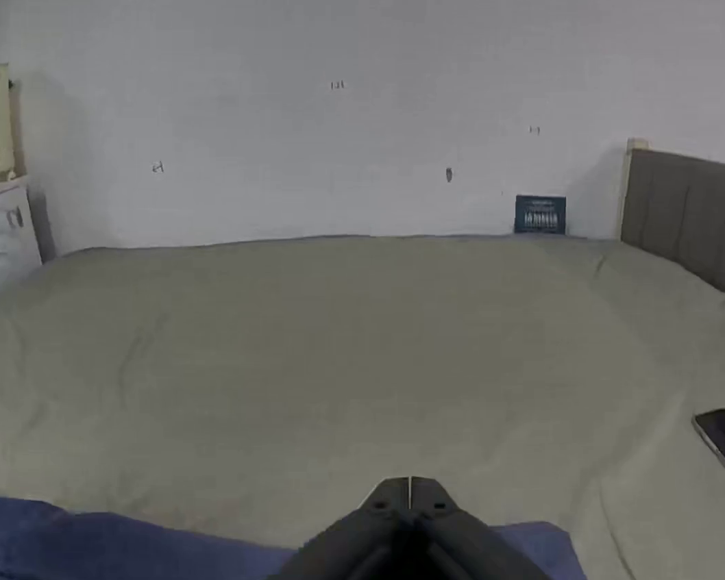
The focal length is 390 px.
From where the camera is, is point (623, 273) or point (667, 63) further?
point (667, 63)

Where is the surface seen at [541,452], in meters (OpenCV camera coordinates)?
(0.181, 0.168, 0.348)

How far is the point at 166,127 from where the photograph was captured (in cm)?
115.8

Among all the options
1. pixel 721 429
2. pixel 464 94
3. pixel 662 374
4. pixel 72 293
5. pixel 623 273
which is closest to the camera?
pixel 721 429

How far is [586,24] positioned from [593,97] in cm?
25.4

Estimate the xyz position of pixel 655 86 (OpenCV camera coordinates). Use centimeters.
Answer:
(96.7, -72.4, 95.7)

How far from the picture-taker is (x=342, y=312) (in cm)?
67.9

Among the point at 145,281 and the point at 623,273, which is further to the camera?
the point at 145,281

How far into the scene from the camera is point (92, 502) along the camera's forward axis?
30.2cm

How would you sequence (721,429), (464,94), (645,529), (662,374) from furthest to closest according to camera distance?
(464,94) → (662,374) → (721,429) → (645,529)

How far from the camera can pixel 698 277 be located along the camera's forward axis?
663 mm

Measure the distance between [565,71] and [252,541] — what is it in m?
1.36

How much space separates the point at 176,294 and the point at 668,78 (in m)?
1.63

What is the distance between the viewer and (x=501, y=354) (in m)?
0.52

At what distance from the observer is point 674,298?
605 mm

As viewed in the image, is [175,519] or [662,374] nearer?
[175,519]

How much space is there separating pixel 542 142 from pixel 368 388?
1.02m

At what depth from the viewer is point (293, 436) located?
40.0 cm

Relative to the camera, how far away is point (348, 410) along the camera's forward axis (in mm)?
436

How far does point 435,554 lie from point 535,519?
0.941 ft

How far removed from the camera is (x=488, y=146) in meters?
1.12

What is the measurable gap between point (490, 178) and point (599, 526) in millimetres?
1077

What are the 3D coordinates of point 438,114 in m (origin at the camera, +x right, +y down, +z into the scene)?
(0.219, -0.537, 1.093)
